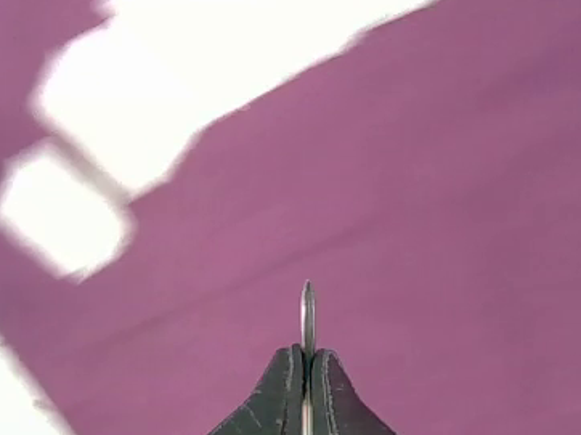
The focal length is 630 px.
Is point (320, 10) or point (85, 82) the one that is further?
point (85, 82)

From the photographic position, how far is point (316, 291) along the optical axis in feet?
1.01

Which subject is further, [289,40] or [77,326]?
[77,326]

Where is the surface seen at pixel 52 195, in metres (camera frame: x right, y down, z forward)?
(-0.133, -0.012, 0.362)

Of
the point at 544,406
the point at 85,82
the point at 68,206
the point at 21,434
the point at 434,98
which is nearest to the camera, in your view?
the point at 434,98

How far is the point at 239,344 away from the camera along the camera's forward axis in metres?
0.34

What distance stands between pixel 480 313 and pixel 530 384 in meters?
0.04

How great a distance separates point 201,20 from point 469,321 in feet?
0.58

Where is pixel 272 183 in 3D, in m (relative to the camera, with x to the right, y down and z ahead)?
(-0.008, -0.015, 0.298)

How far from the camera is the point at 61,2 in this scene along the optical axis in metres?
0.31

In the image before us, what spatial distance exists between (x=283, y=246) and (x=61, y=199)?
136 mm

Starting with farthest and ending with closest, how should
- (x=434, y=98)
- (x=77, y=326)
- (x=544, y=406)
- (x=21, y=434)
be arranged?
(x=21, y=434), (x=77, y=326), (x=544, y=406), (x=434, y=98)

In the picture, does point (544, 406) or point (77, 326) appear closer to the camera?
point (544, 406)

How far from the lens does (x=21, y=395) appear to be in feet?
1.51

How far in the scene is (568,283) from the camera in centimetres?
25.4

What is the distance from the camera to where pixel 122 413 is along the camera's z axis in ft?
1.35

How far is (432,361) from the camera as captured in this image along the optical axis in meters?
0.30

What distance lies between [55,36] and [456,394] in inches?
10.25

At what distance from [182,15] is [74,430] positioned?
302mm

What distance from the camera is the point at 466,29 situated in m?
0.24

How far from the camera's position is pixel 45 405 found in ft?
1.48

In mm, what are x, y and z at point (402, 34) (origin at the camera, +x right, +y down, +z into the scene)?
(43, -69, 249)

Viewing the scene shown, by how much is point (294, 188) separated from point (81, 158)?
0.406 ft
